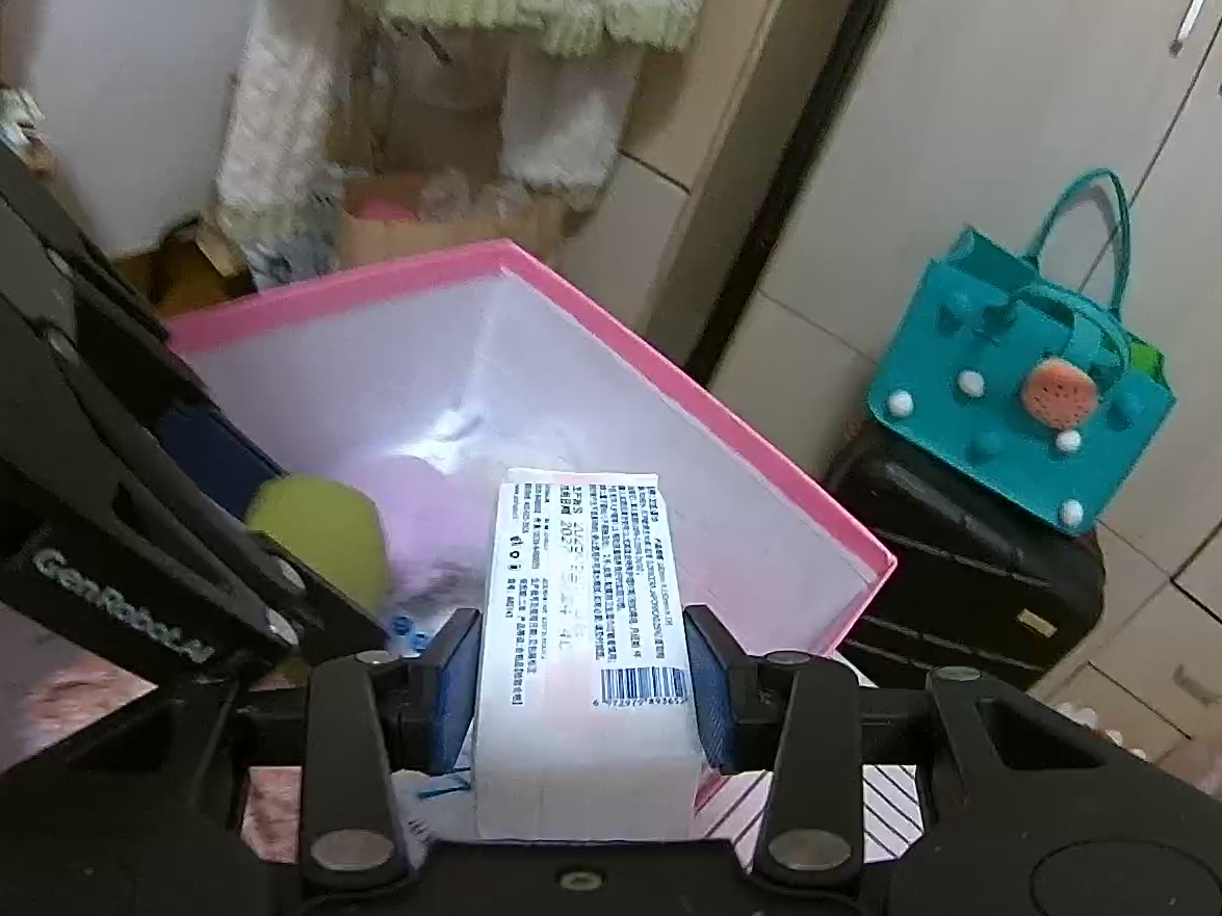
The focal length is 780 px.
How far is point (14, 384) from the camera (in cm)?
8.5
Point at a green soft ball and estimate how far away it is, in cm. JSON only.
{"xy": [322, 522], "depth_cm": 18.5}
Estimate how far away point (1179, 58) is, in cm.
56.8
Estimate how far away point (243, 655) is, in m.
0.108
